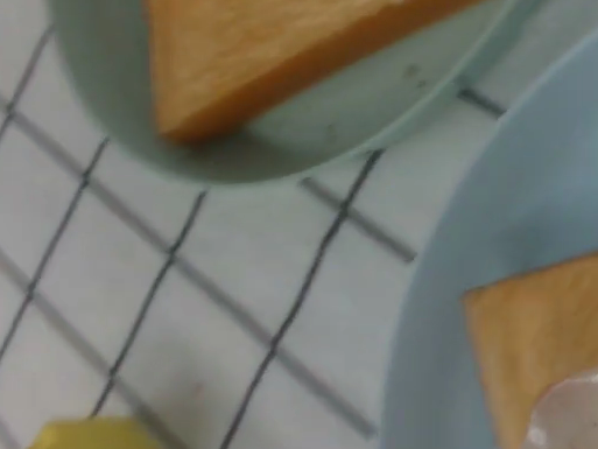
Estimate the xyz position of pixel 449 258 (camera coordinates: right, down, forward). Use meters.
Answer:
(0.032, 0.007, 0.225)

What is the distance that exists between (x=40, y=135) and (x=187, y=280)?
0.09 meters

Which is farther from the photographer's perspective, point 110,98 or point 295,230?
point 110,98

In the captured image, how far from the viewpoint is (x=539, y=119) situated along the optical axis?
21.5 cm

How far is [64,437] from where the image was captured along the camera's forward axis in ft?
0.93

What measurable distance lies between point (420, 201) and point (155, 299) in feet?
0.32

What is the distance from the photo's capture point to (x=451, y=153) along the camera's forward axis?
25.3 centimetres

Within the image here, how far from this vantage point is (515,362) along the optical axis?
0.666 feet

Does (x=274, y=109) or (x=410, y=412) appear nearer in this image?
(x=410, y=412)

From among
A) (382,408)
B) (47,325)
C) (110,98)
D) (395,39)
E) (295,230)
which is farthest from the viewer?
(47,325)

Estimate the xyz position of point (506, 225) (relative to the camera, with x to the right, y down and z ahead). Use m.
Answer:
(0.044, 0.000, 0.224)

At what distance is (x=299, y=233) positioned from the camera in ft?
0.93

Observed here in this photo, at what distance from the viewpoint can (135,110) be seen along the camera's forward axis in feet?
1.02

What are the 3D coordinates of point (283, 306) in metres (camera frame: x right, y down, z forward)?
(-0.004, 0.022, 0.283)

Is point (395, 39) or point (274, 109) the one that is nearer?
point (395, 39)

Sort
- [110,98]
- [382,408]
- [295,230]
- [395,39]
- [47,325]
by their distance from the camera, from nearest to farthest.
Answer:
[382,408] < [395,39] < [295,230] < [110,98] < [47,325]

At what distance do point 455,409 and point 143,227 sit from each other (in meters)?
0.13

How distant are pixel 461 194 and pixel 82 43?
159 millimetres

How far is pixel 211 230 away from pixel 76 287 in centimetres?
6.0

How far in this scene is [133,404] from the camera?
31.6 centimetres

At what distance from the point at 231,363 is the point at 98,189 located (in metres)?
0.08

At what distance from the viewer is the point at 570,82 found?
0.21 metres

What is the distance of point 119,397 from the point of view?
32.0cm
